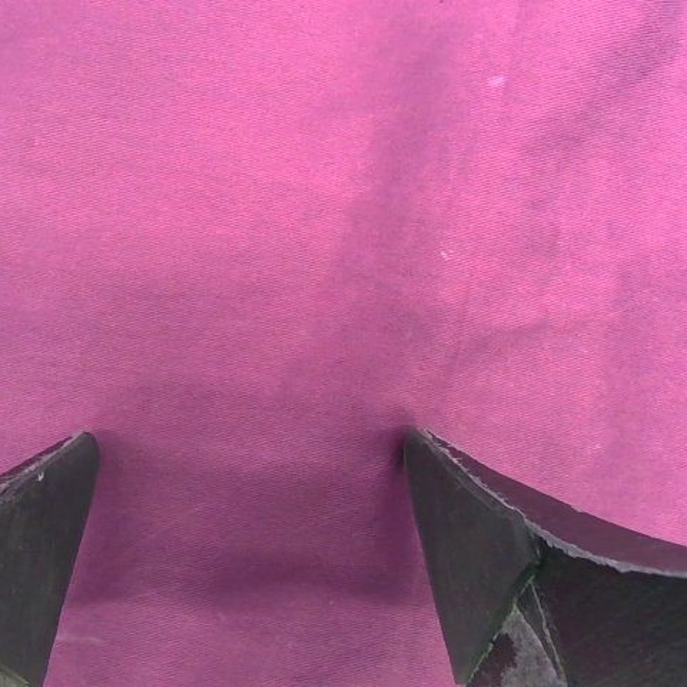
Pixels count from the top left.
remaining TCP advance to the cloth located at column 239, row 239 (cm): 4.9
the cloth located at column 239, row 239 left/right from fingers (cm): 0.4 left
